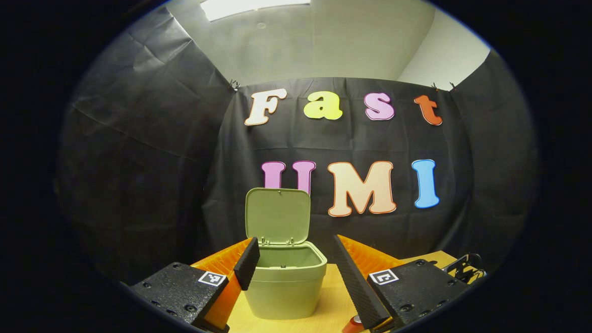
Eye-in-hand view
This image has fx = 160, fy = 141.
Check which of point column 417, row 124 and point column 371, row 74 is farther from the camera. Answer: point column 371, row 74
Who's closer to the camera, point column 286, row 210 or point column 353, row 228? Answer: point column 286, row 210
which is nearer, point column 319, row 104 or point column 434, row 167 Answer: point column 434, row 167
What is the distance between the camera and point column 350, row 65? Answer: ~175.3 cm
